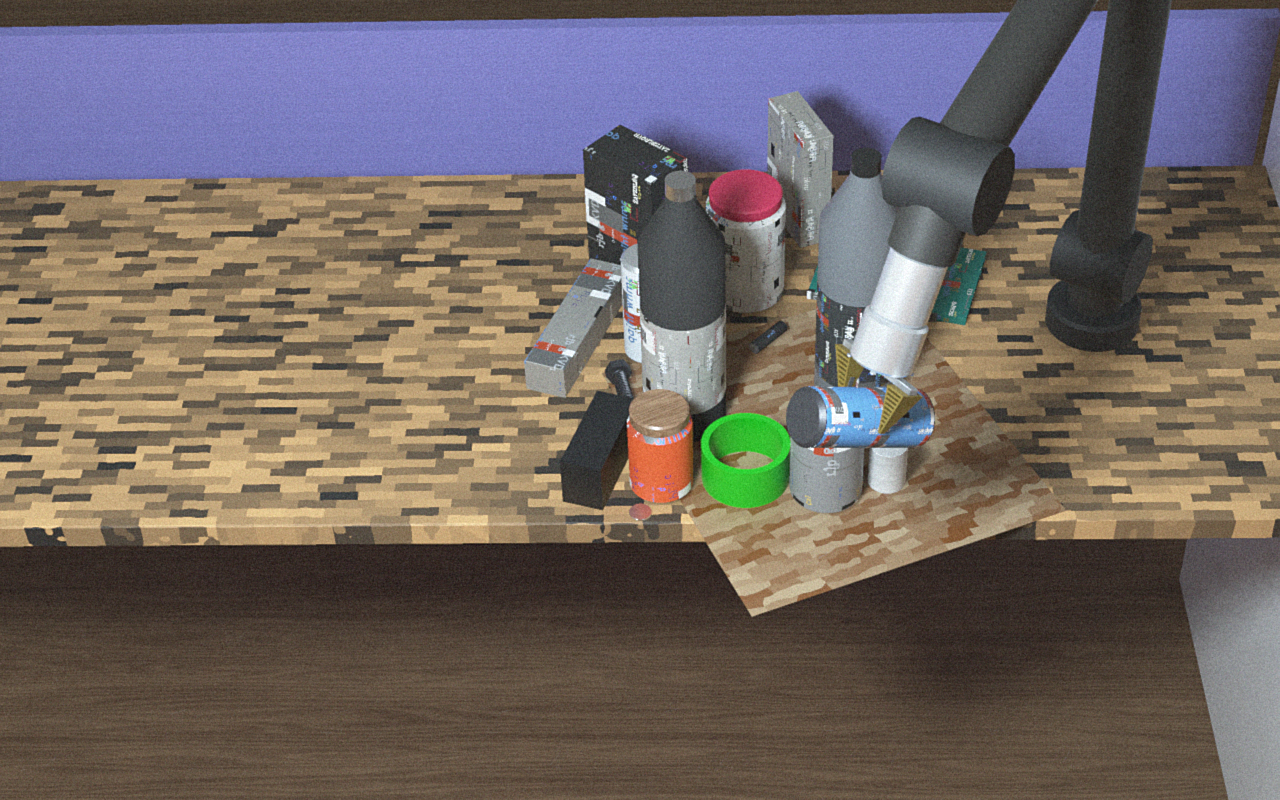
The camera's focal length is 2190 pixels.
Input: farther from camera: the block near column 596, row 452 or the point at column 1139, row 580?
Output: The point at column 1139, row 580.
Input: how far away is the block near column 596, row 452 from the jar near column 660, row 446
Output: 0.07 m.
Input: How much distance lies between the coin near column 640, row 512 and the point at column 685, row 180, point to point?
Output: 0.35 m.
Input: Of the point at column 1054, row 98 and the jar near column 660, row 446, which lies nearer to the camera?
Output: The jar near column 660, row 446.
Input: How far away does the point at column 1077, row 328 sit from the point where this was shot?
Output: 2.38 m.
